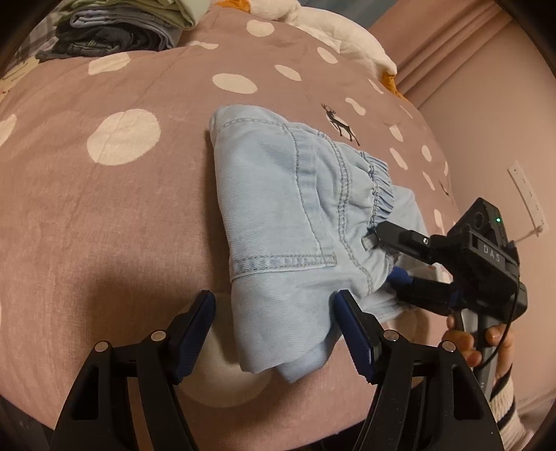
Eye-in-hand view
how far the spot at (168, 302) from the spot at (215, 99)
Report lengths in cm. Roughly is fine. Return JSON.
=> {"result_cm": 22}
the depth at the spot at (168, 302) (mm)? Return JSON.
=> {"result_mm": 105}
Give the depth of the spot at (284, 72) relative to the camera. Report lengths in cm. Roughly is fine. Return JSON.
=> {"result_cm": 35}
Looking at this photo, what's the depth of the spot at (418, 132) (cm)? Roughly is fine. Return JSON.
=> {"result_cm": 61}
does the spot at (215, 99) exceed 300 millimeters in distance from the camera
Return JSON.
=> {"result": false}
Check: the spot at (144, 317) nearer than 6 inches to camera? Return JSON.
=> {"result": true}
